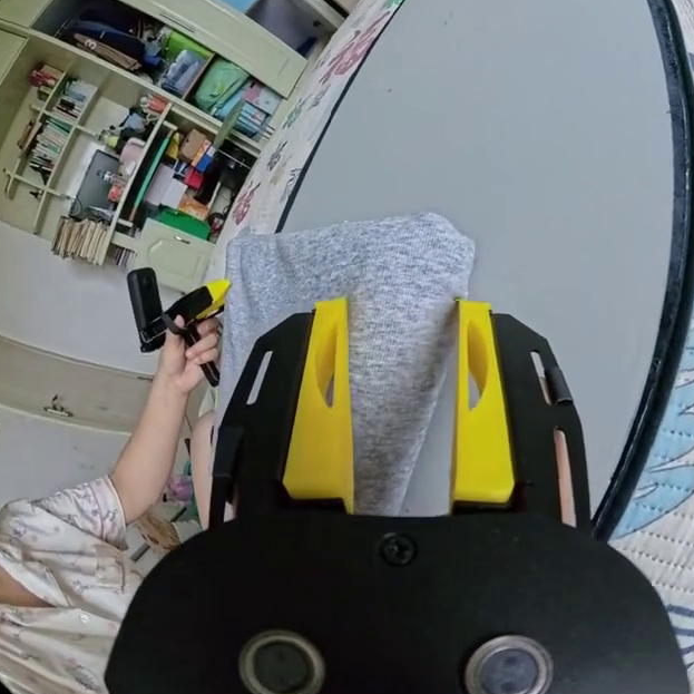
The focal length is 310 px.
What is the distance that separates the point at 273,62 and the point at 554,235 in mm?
2818

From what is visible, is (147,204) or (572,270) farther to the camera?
(147,204)

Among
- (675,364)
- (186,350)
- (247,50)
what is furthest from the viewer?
(247,50)

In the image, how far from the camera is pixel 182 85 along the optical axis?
160.8 centimetres

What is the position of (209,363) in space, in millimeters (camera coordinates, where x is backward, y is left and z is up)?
(-430, 195, -26)

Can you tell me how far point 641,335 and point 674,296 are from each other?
0.027 m

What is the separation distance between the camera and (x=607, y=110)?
117mm

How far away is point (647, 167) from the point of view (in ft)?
0.333

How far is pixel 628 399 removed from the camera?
0.110 metres

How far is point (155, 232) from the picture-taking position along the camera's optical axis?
1982mm

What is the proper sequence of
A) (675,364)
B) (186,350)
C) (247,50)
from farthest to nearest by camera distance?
(247,50), (186,350), (675,364)

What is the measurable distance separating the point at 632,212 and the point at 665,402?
0.104 meters

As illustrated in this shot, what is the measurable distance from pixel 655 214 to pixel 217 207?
3065 mm

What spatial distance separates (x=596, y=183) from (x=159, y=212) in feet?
9.193

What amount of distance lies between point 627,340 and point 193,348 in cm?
46.9

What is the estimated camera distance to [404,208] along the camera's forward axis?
0.805 ft

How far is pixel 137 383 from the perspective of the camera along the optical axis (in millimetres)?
2801

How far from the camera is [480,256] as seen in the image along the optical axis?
183 mm

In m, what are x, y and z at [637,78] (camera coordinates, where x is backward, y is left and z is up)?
(-0.095, -0.187, 0.177)

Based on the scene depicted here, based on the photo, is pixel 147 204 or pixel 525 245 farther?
pixel 147 204

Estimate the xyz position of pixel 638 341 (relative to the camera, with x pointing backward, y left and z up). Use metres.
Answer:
(-0.108, -0.139, -0.001)

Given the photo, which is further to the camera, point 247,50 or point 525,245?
point 247,50

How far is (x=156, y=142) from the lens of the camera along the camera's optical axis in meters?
1.766
